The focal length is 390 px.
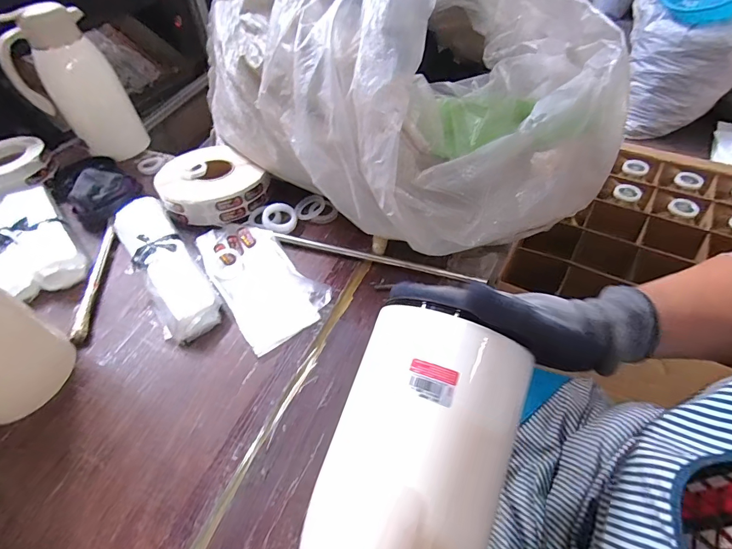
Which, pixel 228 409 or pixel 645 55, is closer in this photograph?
pixel 228 409

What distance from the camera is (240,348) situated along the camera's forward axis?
544mm

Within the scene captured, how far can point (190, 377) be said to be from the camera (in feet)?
1.707

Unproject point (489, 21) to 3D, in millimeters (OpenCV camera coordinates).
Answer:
(218, -447, 696)

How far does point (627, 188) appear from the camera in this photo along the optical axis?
1008 mm

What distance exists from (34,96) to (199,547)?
2.905 ft

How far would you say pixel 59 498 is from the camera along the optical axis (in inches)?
17.30

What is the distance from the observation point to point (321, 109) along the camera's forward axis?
493 mm

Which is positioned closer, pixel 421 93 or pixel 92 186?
pixel 421 93

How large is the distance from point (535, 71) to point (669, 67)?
221.3cm

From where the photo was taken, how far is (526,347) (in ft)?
0.962

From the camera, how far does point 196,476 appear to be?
44.2 cm

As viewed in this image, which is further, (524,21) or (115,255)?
(115,255)

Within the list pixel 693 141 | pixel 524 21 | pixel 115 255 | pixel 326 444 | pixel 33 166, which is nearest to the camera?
pixel 326 444

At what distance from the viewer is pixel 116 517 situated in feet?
1.392

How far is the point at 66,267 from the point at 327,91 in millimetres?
505

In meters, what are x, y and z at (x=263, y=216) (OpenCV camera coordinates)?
(-0.182, -0.103, 0.698)

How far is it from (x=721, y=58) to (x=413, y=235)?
2.616m

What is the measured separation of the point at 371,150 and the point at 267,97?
18.3cm

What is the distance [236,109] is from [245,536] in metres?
0.629

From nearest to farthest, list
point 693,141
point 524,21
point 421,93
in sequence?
point 421,93
point 524,21
point 693,141

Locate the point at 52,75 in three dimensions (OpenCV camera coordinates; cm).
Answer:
(-61.8, -39.3, 77.9)

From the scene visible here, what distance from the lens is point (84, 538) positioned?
0.413 metres
